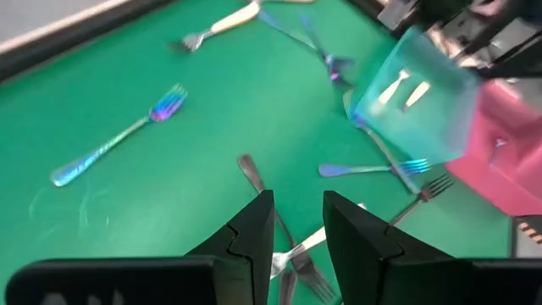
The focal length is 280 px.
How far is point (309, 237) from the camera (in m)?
0.354
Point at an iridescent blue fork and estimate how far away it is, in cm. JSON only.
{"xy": [168, 105], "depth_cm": 36.6}
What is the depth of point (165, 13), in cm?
43.5
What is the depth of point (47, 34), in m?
0.338
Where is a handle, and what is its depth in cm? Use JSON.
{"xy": [72, 169], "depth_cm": 29.7}
